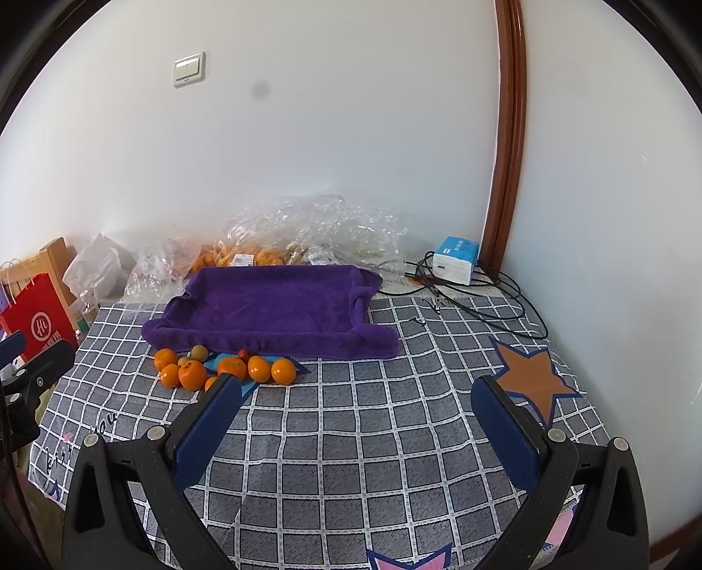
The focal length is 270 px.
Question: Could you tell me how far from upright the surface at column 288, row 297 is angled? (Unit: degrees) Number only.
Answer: 90

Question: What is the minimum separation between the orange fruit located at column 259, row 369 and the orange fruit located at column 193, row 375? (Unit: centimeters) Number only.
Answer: 5.7

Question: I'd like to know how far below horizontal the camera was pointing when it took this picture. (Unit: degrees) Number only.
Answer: 31

